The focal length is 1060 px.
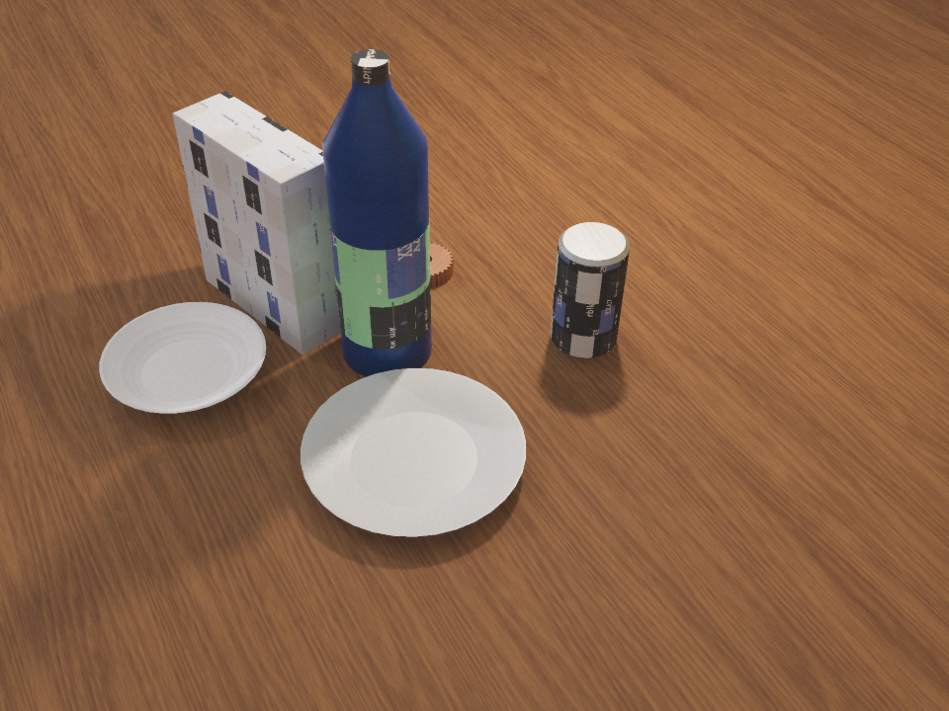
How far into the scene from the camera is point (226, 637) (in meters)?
0.806

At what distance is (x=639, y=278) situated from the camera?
44.48 inches

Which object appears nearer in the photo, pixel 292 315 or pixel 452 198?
pixel 292 315

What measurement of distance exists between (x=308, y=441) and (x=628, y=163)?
58.4 cm

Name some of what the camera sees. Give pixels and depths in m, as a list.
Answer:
- can [588,289]: 0.973 m
- box [261,217]: 0.955 m

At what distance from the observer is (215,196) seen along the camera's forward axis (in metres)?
1.001

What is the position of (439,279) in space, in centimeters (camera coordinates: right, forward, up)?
(-3.7, 111.3, 7.9)

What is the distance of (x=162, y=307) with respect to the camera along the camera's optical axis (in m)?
1.049

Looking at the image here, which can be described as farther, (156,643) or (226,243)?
(226,243)

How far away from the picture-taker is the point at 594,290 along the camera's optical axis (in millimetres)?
973

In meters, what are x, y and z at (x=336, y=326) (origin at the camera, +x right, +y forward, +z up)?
(-0.137, 1.050, 0.029)

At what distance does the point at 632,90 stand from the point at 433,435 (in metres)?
0.684

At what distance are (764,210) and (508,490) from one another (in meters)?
0.534

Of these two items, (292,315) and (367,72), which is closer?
(367,72)

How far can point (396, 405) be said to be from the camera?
97.8 cm

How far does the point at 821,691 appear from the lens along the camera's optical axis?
0.779 metres

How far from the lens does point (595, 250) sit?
96.5 cm

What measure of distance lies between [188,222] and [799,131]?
2.514 ft
